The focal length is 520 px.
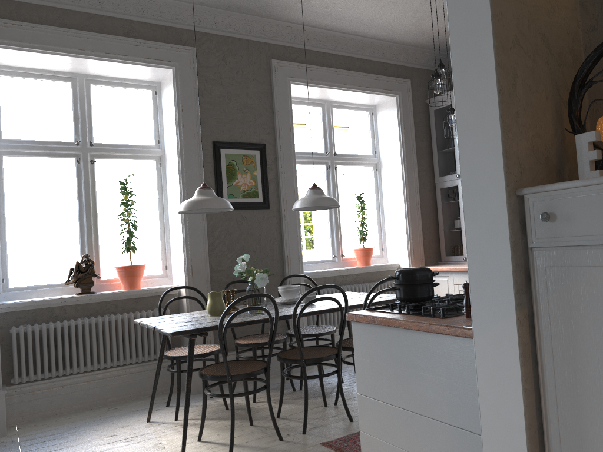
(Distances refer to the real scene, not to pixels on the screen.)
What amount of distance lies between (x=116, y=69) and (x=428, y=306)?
11.4ft

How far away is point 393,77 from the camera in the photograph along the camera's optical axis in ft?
19.0

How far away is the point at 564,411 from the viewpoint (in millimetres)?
1467

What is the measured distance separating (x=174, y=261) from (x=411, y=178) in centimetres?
275

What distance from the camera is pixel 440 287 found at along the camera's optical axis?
5371 millimetres

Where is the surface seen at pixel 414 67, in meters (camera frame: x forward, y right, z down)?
(6.02, 1.04, -1.83)

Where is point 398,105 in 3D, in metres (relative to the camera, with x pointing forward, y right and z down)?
(5.83, 0.83, -1.35)

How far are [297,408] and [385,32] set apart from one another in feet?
12.3

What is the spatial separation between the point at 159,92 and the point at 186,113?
0.50 m

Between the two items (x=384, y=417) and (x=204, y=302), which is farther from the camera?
(x=204, y=302)

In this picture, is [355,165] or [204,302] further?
[355,165]

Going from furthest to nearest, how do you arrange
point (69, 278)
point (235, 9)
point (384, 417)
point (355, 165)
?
point (355, 165) > point (235, 9) > point (69, 278) > point (384, 417)

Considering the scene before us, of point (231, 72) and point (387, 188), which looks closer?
point (231, 72)

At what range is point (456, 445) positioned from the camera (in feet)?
6.00

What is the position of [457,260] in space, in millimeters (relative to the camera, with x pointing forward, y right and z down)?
(5743, 1473, 379)

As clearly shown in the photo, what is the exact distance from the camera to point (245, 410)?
3.81m

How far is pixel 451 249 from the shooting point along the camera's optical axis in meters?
5.83

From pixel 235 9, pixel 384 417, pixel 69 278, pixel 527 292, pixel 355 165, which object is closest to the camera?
pixel 527 292

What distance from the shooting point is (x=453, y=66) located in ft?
5.59

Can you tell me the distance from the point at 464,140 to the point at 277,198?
339 cm

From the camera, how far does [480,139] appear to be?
1.62m

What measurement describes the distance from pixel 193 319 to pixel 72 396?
4.62 feet

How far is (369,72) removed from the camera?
5.66 metres
